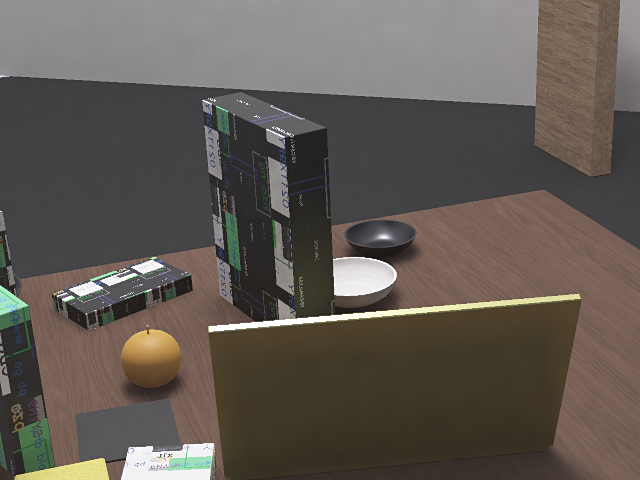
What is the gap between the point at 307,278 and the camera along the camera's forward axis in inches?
50.61

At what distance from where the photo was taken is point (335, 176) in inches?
158.31

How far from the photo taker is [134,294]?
4.684ft

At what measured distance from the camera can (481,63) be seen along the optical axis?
4.739 m

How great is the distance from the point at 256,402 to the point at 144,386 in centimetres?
27.0

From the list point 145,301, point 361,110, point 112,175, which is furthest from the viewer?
point 361,110

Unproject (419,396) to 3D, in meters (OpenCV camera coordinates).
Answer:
(0.092, 0.145, 1.028)

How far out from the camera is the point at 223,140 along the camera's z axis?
1.342 metres

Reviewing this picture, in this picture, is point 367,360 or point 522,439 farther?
point 522,439

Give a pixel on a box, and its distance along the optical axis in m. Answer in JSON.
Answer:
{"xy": [121, 293], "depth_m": 1.432}

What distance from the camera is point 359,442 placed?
1.062 meters

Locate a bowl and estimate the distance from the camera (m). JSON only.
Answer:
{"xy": [380, 237], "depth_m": 1.607}

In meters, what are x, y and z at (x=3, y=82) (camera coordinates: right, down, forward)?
(-1.576, -0.784, 5.535)

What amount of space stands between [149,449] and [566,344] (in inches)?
16.29

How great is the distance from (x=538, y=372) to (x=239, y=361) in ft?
0.910

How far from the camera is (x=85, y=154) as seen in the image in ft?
14.429

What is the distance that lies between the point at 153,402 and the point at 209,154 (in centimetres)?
33.3

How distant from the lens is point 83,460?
3.681 feet

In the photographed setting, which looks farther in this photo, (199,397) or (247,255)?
(247,255)
